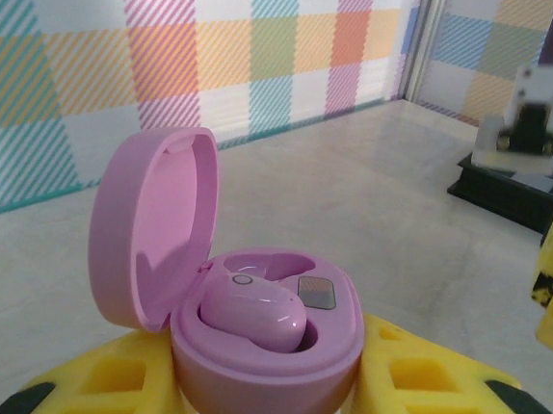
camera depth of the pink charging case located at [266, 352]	2.5 inches.
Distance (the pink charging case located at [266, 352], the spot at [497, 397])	1.4 inches.
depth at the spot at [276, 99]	24.2 inches.
